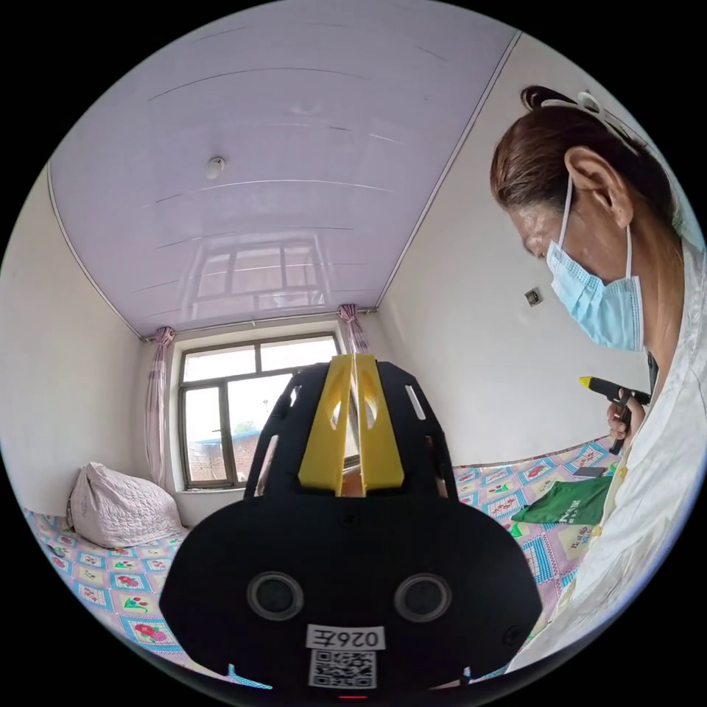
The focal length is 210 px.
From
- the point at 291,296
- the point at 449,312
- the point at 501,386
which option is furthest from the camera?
the point at 291,296

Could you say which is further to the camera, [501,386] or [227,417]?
[227,417]

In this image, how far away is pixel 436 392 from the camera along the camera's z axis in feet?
6.910

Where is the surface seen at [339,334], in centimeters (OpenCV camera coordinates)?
(-26.6, -35.6, 291.0)

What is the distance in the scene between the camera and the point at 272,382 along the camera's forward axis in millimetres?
2542

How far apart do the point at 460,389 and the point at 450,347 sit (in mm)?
401

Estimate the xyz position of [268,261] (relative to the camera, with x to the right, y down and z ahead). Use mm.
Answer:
(-861, -942, 1759)

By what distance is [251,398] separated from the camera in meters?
2.372

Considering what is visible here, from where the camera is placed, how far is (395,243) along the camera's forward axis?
6.605 ft

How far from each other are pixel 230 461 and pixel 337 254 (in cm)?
257.4

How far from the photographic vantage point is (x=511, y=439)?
4.312 ft

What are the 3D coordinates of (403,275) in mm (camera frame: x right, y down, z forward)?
(548, -998, 2311)

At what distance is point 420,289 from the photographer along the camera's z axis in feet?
6.863

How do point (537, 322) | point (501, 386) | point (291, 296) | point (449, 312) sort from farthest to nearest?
point (291, 296)
point (449, 312)
point (501, 386)
point (537, 322)

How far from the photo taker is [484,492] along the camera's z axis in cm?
110.1

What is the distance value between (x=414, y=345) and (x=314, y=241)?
1.547m

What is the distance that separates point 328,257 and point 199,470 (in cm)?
282.0

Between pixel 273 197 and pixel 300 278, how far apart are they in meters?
0.971

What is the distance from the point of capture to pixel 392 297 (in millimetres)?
2596

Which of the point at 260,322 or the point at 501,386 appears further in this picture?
the point at 260,322

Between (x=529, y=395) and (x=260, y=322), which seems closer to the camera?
(x=529, y=395)

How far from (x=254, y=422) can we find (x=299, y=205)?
7.583 feet

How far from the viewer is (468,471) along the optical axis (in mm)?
1650
